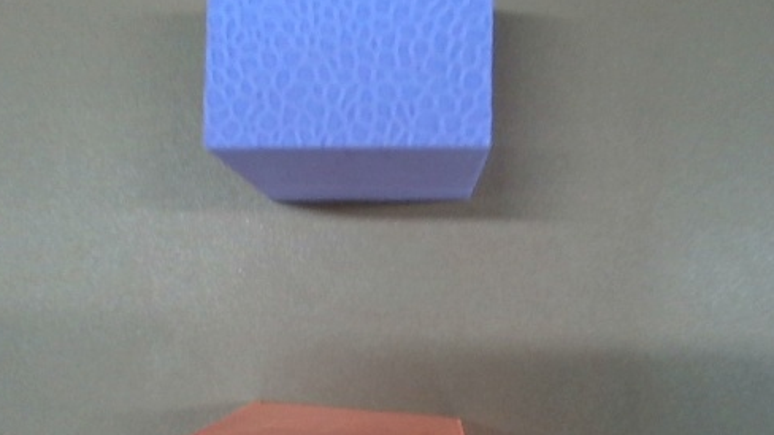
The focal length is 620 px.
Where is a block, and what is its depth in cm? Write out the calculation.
Position in the image: (349, 80)
Edges: (206, 53), (490, 53)
Apparent size = 490 - 206 = 284 px
Real size: about 5.9 cm
Distance from the camera = focal length * real size / apparent size = 620 * 5.9 / 284 = 12.9 cm
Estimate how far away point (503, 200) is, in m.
0.182
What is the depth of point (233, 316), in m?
0.185
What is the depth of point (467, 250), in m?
0.182
